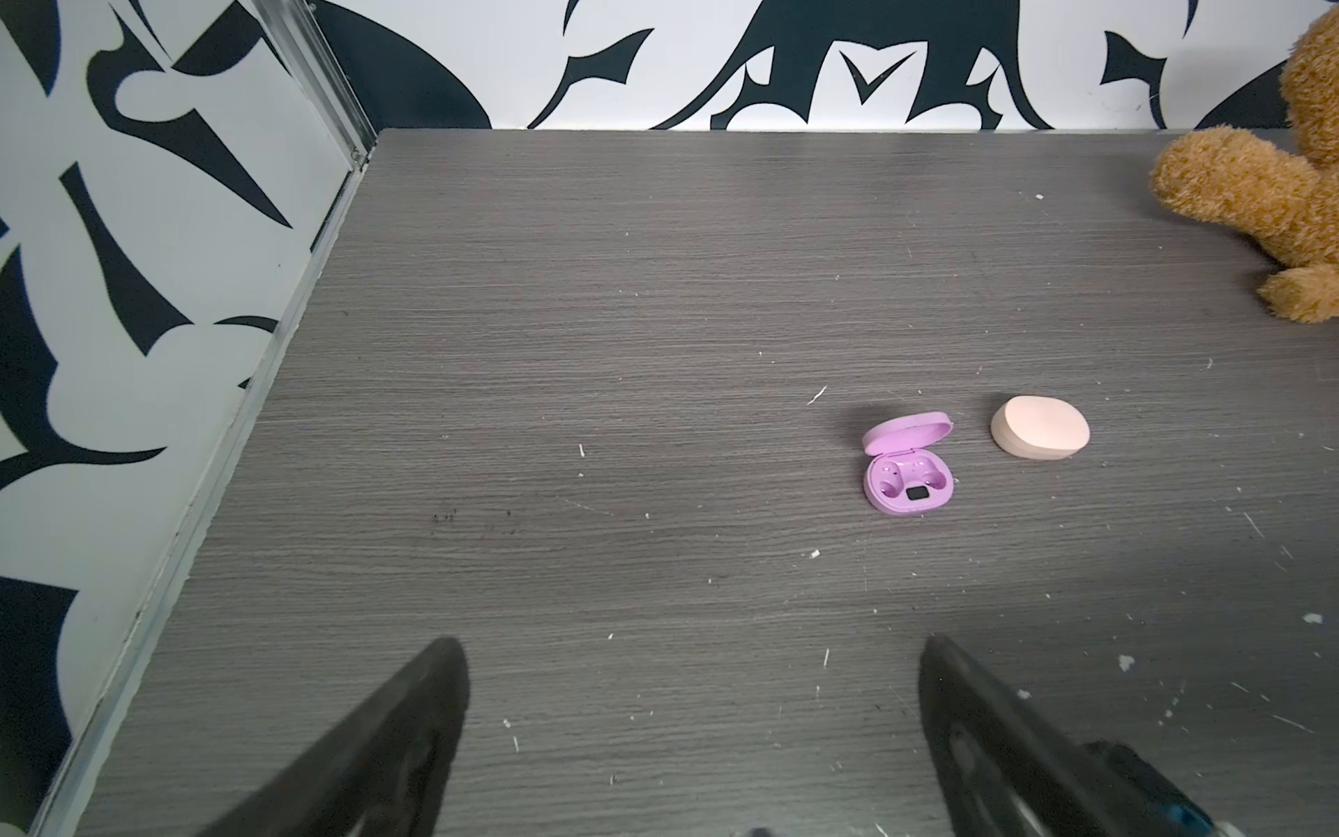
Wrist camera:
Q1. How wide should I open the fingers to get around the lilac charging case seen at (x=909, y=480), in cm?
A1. roughly 5.3 centimetres

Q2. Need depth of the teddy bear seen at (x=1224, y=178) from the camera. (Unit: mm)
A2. roughly 423 millimetres

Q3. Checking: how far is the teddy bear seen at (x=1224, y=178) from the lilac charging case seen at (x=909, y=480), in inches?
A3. roughly 16.7 inches

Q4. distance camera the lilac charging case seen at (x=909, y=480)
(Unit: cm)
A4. roughly 32.4 centimetres

